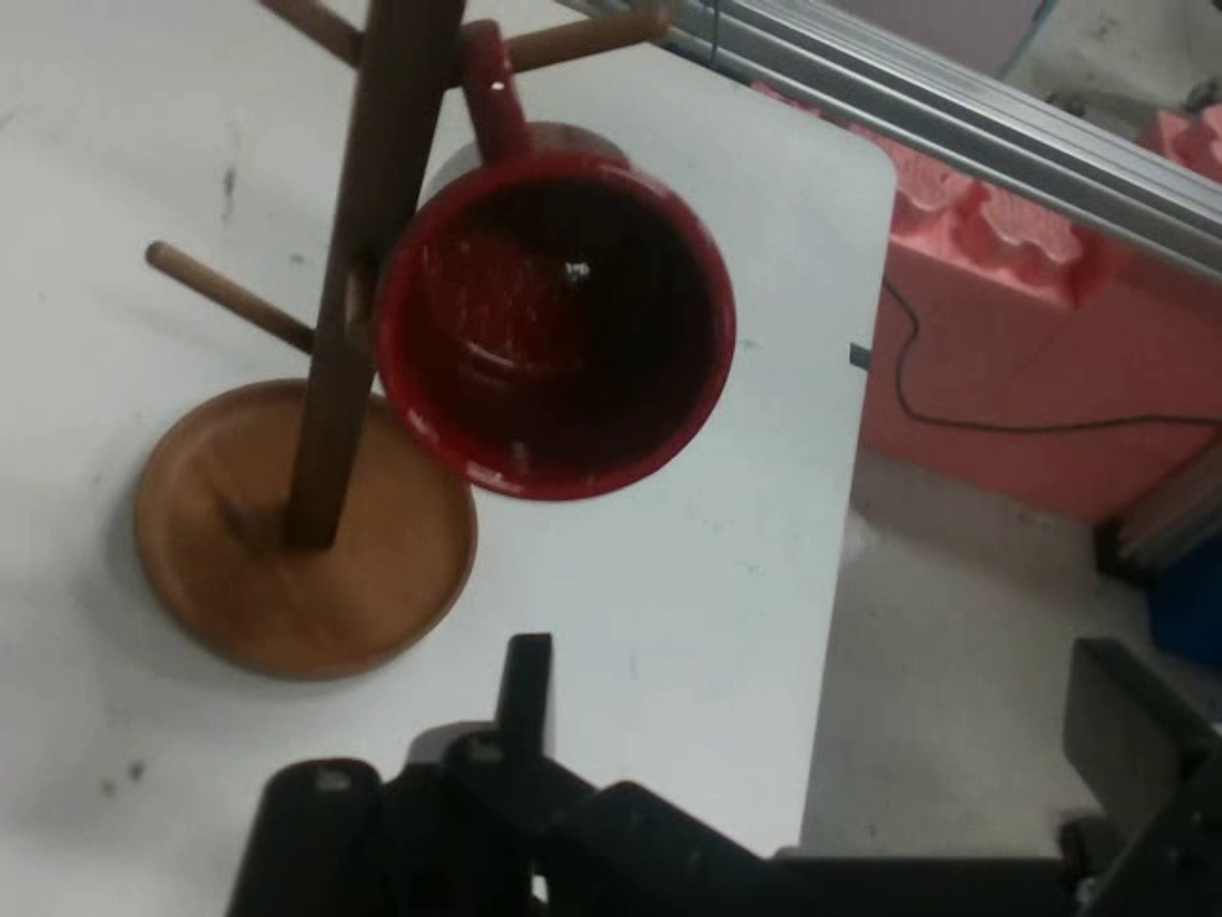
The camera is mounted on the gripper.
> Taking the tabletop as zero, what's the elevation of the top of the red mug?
Its top is 28.8cm up.
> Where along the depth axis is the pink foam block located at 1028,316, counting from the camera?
The camera is 125.4cm from the pink foam block located at 1028,316.
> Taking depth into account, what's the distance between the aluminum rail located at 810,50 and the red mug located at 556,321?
Roughly 70.9cm.
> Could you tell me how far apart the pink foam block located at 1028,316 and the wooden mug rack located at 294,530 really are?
I'd say 96.9cm.
